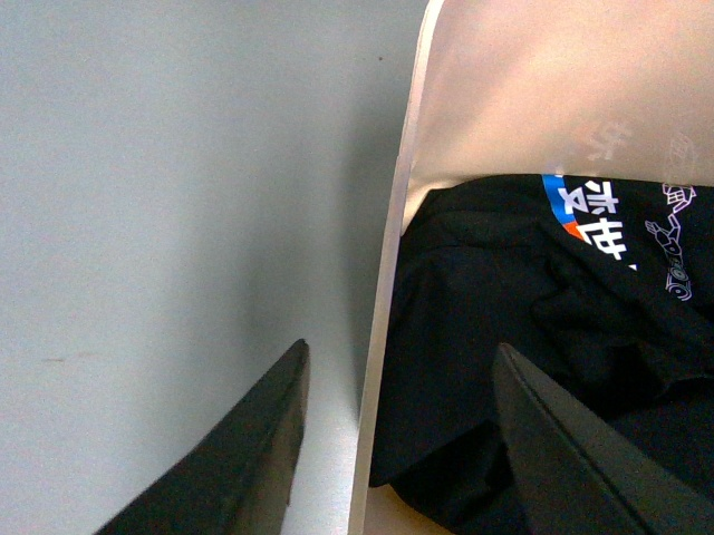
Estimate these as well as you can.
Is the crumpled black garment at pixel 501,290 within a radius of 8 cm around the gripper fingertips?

No

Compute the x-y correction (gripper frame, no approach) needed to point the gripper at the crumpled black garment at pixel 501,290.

Right 7.9 cm, down 7.8 cm

